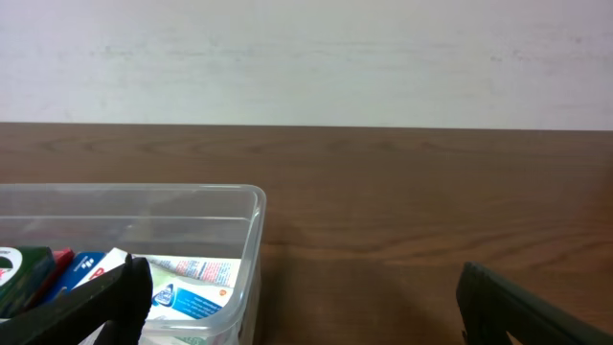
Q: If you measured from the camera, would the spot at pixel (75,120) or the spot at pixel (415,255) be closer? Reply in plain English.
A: That would be the spot at pixel (415,255).
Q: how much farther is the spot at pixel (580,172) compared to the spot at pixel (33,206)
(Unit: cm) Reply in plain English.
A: The spot at pixel (580,172) is farther by 16.9 cm.
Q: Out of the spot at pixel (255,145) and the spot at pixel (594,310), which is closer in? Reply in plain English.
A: The spot at pixel (594,310) is closer.
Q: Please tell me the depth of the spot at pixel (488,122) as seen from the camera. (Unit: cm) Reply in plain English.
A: It's about 59.0 cm away.
